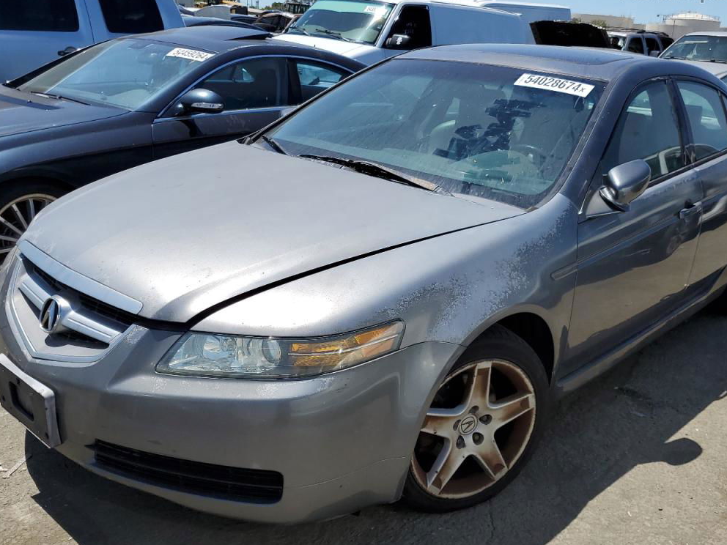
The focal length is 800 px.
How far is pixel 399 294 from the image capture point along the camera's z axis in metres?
2.44

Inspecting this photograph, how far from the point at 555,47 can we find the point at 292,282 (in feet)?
7.64

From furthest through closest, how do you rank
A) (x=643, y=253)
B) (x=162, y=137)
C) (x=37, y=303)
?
(x=162, y=137), (x=643, y=253), (x=37, y=303)

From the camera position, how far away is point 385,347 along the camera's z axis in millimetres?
2367

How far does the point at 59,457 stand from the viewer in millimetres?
3037

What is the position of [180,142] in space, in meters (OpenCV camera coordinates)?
(-1.16, -0.82, 5.12)

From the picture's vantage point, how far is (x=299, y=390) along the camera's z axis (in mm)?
2267

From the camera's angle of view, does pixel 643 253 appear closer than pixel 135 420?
No

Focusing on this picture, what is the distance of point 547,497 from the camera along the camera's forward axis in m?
3.02

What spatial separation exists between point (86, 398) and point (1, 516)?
672 millimetres

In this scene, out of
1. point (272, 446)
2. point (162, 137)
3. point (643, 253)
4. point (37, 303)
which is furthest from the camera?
point (162, 137)

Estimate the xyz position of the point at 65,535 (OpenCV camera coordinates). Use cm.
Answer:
(-97, 86, 263)

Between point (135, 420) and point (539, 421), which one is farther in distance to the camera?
point (539, 421)

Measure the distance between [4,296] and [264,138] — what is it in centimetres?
153

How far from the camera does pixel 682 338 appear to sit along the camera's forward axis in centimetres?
472

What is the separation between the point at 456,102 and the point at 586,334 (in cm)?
119

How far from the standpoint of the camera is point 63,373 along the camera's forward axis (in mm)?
2442

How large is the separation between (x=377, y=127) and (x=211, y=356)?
1.70 m

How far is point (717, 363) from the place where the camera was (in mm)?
4389

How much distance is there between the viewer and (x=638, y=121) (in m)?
3.52

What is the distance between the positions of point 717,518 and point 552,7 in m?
16.4

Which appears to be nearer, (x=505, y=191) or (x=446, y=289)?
(x=446, y=289)

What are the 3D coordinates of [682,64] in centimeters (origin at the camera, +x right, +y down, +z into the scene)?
(168, -109, 416)
